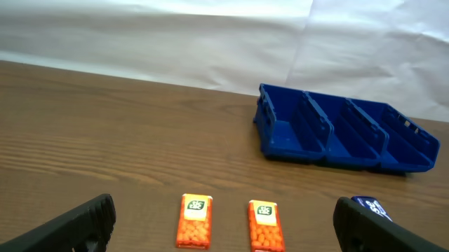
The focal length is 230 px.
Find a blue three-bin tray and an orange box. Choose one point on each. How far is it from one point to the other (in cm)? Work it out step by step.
Blue three-bin tray: pixel (313, 129), depth: about 41.5 cm
Orange box: pixel (195, 216), depth: about 27.2 cm
Offset across the image: about 22.6 cm
Depth offset = 41.5 - 27.2 = 14.3 cm
Distance = sqrt(offset across the image^2 + depth offset^2) = sqrt(22.6^2 + 14.3^2) = 26.7 cm
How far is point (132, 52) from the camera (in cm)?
56.3
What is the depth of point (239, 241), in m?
0.264
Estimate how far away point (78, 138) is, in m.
0.368
